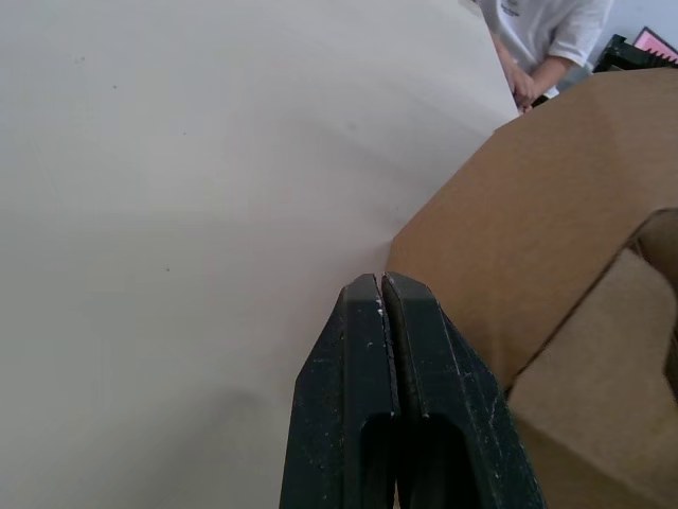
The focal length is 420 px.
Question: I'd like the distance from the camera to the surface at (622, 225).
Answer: Approximately 2.9 in.

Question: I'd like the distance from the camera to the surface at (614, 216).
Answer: Approximately 3.0 in.

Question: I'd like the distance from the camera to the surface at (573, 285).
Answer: Approximately 3.0 in.

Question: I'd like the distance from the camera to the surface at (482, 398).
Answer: Approximately 2.4 in.

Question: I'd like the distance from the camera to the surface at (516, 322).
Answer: Approximately 3.2 in.

